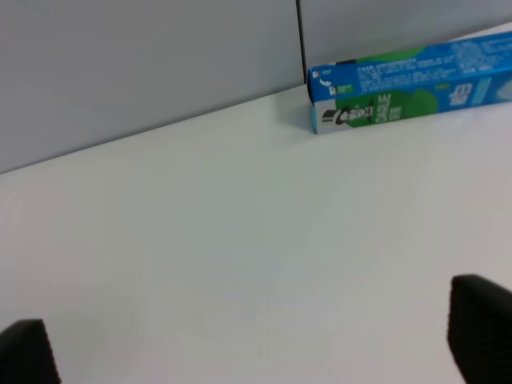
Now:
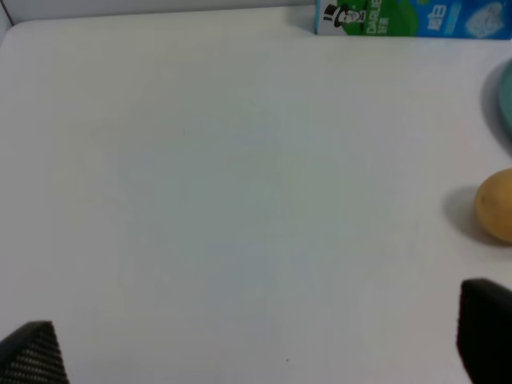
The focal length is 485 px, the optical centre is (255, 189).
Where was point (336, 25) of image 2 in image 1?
[338, 123]
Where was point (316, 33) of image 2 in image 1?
[315, 132]
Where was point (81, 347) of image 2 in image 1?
out of view
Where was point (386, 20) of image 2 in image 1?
[398, 108]
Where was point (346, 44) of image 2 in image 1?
[354, 142]
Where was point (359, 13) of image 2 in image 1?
[364, 109]
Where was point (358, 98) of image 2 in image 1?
[385, 231]
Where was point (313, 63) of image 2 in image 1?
[321, 183]
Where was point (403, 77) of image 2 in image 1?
[433, 184]
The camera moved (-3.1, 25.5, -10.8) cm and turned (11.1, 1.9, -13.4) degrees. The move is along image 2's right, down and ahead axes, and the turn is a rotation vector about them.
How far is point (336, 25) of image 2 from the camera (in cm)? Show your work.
Match in image 1: (338, 123)
Lens distortion: small
Without the rotation = (338, 123) rotated by (-11.1, -1.9, 13.4) degrees = (323, 236)
Disparity in y = 236 - 25 = 211 px
Pixels from centre = 236 - 189 = 47 px
Depth = (focal length * move down - pixels from centre * move ahead) / disparity = (485 * 25.5 - 47 * (-10.8)) / 211 = (12367.5 - (-507.6)) / 211 = 12875.1 / 211 = 61.0 cm
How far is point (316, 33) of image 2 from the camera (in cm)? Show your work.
Match in image 1: (315, 132)
Lens distortion: small
Without the rotation = (315, 132) rotated by (-11.1, -1.9, 13.4) degrees = (299, 239)
Disparity in y = 239 - 33 = 206 px
Pixels from centre = 239 - 189 = 50 px
Depth = (focal length * move down - pixels from centre * move ahead) / disparity = (485 * 25.5 - 50 * (-10.8)) / 206 = (12367.5 - (-540)) / 206 = 12907.5 / 206 = 62.7 cm
